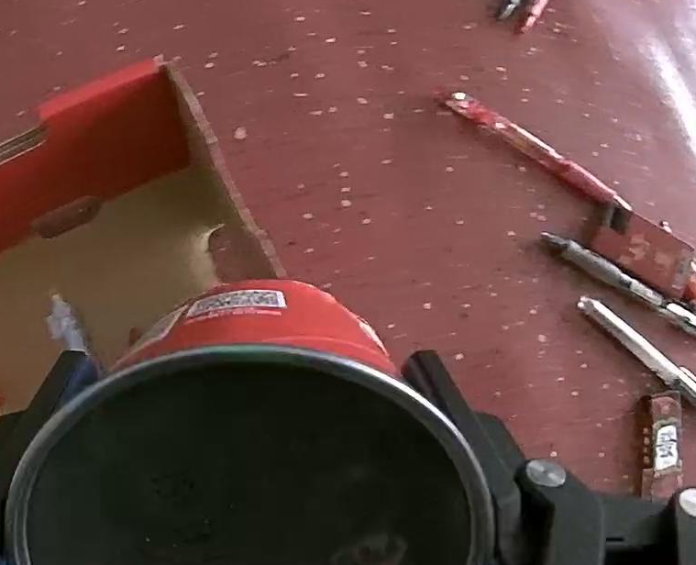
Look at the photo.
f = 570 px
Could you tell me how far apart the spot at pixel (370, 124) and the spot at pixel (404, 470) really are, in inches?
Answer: around 10.2 inches
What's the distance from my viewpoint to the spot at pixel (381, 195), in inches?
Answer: around 11.8 inches
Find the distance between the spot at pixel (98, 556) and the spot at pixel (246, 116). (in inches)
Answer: around 10.5 inches
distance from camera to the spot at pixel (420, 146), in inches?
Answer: around 12.3 inches
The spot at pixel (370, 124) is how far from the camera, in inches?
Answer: around 12.2 inches
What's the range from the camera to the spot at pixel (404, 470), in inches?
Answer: around 3.0 inches
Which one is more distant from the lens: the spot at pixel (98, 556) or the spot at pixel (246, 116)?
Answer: the spot at pixel (246, 116)
